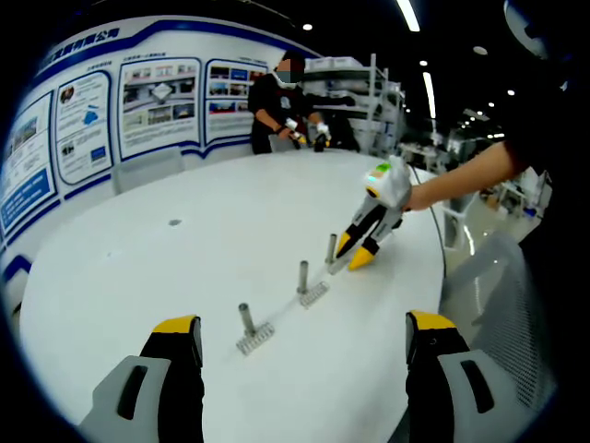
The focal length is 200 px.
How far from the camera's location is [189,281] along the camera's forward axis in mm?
284

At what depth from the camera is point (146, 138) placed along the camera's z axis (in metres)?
1.362

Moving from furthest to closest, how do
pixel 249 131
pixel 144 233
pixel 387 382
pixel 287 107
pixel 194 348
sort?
pixel 249 131, pixel 287 107, pixel 144 233, pixel 387 382, pixel 194 348

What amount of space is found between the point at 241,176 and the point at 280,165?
277 millimetres

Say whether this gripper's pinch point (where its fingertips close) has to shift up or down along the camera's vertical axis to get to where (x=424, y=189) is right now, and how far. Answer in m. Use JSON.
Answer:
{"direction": "up", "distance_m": 0.124}

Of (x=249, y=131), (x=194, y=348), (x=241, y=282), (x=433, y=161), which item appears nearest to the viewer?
(x=194, y=348)

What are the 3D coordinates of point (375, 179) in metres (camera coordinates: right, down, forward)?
(0.117, -0.072, 0.283)

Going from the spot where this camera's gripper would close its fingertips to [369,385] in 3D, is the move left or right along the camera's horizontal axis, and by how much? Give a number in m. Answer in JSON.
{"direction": "right", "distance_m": 0.076}

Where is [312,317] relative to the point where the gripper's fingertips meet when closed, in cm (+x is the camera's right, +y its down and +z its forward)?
(1.3, 6.8, 13.4)

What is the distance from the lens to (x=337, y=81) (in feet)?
9.322

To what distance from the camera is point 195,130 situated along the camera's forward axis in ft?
5.873

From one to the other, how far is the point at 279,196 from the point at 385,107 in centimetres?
289.8

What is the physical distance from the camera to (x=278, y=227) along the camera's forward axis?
0.454 metres

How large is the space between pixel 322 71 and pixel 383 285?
8.974 ft

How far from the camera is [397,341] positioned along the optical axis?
8.24 inches

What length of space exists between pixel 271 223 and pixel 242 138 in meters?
2.296

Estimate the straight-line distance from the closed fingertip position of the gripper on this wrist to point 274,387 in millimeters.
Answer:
131

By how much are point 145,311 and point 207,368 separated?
146mm

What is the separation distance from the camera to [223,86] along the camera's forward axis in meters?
1.769

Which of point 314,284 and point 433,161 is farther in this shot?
point 433,161

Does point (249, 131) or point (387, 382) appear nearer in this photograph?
point (387, 382)

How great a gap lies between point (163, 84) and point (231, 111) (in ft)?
3.185

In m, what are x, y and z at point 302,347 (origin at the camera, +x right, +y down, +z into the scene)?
(0.003, 0.150, 0.209)

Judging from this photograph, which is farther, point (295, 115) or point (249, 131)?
point (249, 131)

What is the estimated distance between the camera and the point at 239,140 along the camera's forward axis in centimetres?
230.6

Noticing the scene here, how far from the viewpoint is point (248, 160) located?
113.0cm

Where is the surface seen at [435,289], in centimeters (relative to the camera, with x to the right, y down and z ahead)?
(25.2, 11.8, 28.7)
